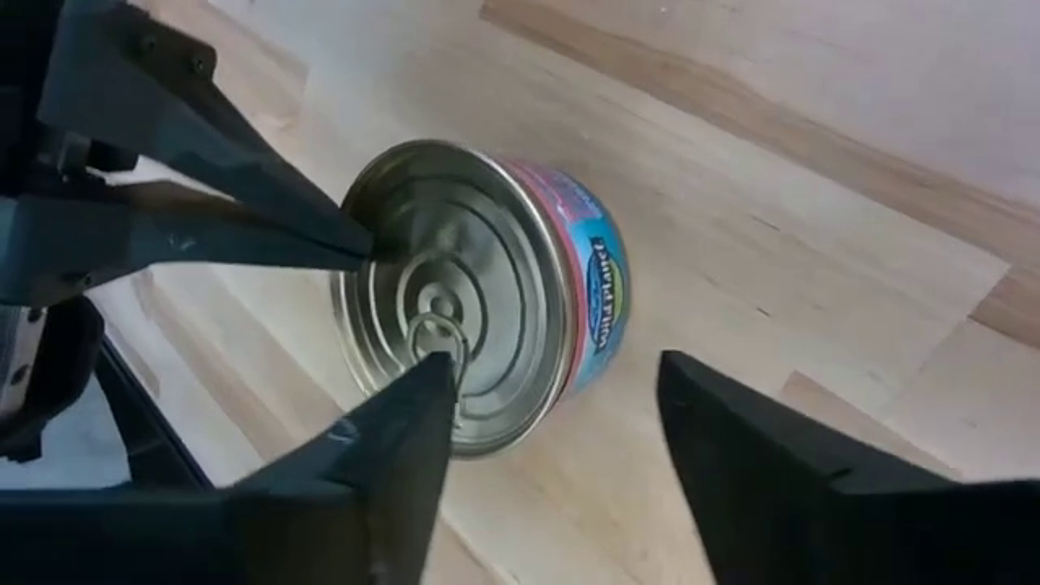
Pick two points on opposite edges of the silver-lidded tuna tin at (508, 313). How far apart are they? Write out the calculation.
Physical size ≈ 8.6 cm
Edges: (347, 273), (619, 342)
Size in pixels = √((619 - 347)² + (342 - 273)²) = 281 px
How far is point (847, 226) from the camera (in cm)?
12.1
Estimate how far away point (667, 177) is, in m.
0.144
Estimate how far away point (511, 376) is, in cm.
13.7
